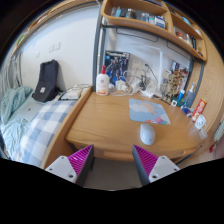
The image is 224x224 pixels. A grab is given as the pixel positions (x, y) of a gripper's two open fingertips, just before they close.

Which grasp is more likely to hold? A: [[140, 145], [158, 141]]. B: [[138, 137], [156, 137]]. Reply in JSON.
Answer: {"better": "B", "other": "slips"}

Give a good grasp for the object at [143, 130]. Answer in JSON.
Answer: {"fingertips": [[138, 132], [155, 137]]}

